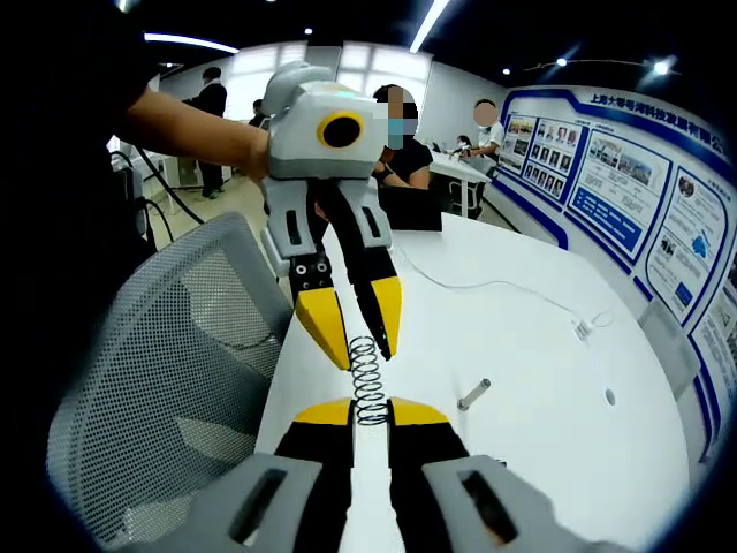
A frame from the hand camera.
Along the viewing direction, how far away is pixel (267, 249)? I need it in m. 0.13 meters
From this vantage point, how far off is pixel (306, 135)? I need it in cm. 12 centimeters
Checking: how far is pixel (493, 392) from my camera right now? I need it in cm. 28 centimeters
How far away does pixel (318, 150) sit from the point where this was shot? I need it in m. 0.13 meters
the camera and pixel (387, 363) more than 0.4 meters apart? No
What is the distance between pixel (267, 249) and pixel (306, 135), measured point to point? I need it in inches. 3 inches
